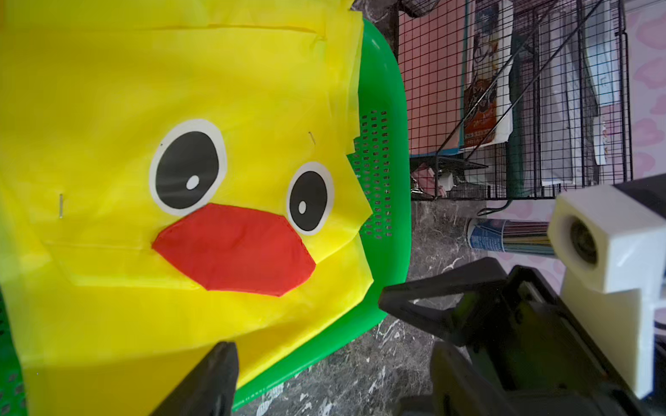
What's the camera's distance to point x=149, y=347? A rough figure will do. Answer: 167 mm
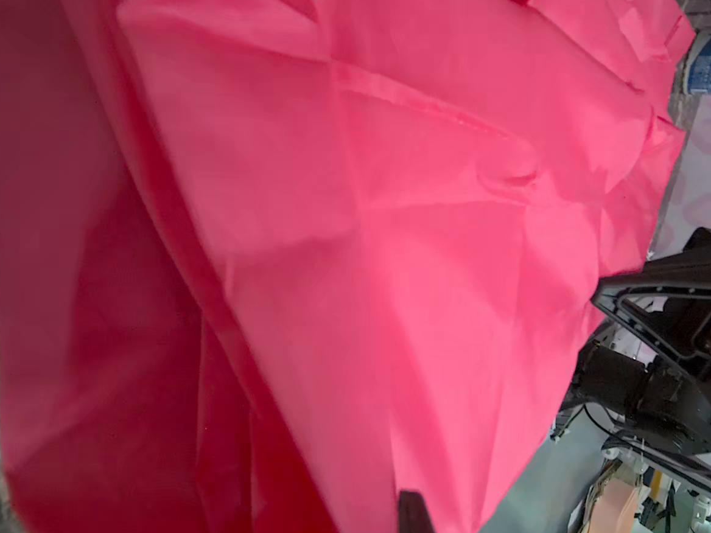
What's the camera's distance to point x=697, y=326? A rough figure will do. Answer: 209 mm
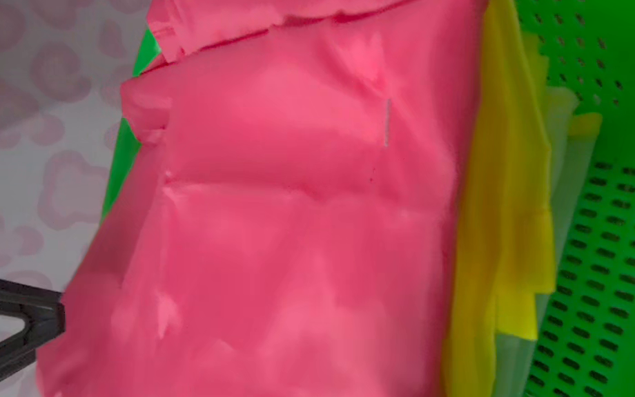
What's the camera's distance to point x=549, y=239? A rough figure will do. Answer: 127 mm
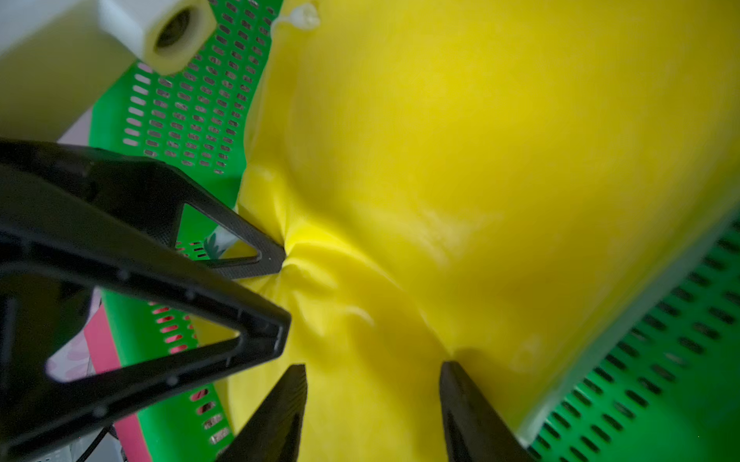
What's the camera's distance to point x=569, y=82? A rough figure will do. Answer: 72 mm
